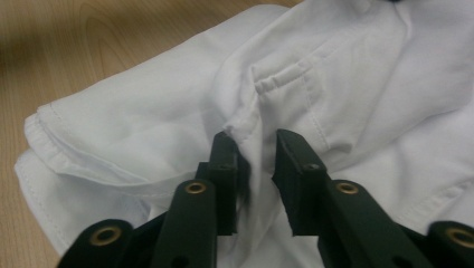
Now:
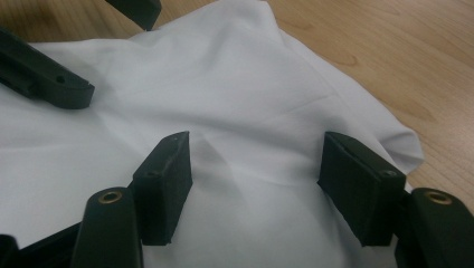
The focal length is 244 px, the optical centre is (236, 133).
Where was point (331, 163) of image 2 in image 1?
on the gripper
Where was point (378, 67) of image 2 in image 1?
out of view
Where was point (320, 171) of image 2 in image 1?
on the gripper
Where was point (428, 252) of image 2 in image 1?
on the gripper
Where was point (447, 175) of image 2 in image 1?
out of view
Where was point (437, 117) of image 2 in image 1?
out of view
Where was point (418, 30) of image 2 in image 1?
out of view
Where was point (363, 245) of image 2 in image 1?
on the gripper
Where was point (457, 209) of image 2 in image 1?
on the gripper
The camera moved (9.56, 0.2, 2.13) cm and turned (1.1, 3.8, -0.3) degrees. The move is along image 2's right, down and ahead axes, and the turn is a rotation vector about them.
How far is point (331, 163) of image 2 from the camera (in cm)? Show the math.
In image 1: it moves with the camera, so can't triangulate
Depth by eye ≈ 8.2 cm
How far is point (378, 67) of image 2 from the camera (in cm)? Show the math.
In image 1: out of view, so can't triangulate
Depth by eye ≈ 14.5 cm
